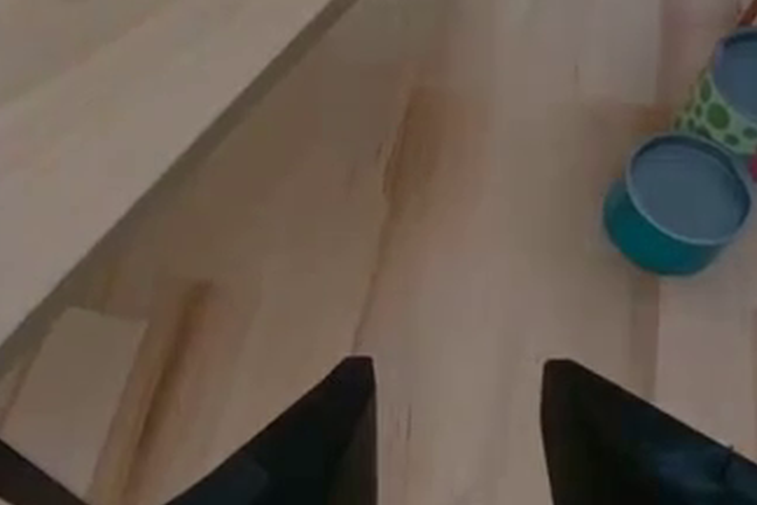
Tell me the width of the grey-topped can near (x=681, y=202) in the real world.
approximately 59 millimeters

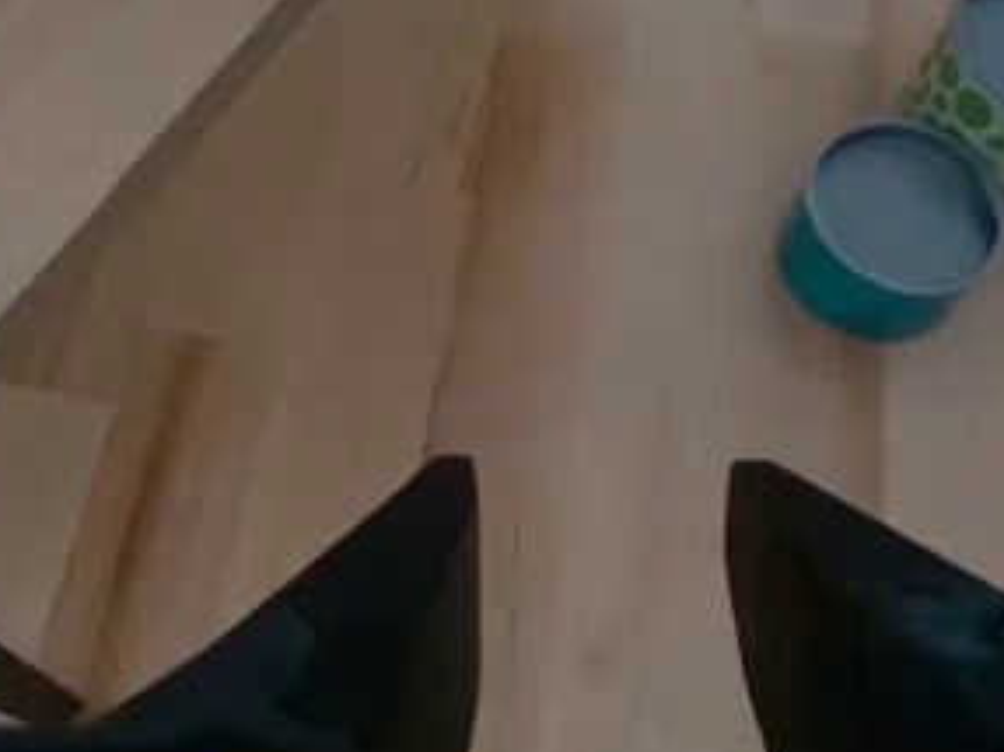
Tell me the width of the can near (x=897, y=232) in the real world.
approximately 58 millimeters

